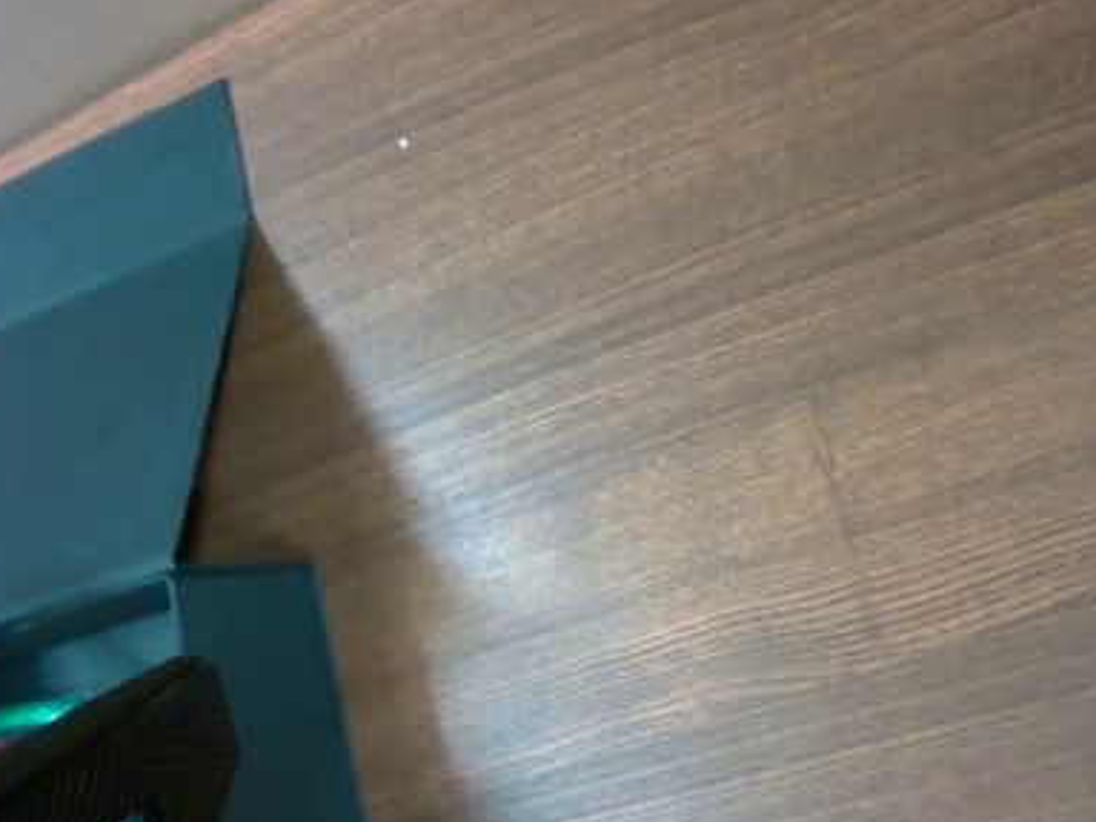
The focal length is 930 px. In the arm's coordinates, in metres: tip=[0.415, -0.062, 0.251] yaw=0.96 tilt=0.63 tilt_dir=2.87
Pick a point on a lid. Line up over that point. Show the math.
Lid: at (21, 516)
Where the gripper would land: (853, 570)
Error right in the image ≈ -0.333 m
Error up in the image ≈ 0.017 m
Image right, in the arm's axes = (cos(yaw), sin(yaw)) = (cos(0.96), sin(0.96)) = (0.574, 0.819)
Image up, in the arm's axes = (-sin(yaw), cos(yaw)) = (-0.819, 0.574)
Move = error right · image right + error up · image up = -0.333 · (0.574, 0.819) + 0.017 · (-0.819, 0.574) = (-0.205, -0.263) m
New position = tip + move = (0.415, -0.062) + (-0.205, -0.263) = (0.210, -0.325) m
Distance to move = √((-0.205)² + (-0.263)²) = 0.333 m
Already lined up (within 0.02 m)? 0.333 ≥ 0.02, so no
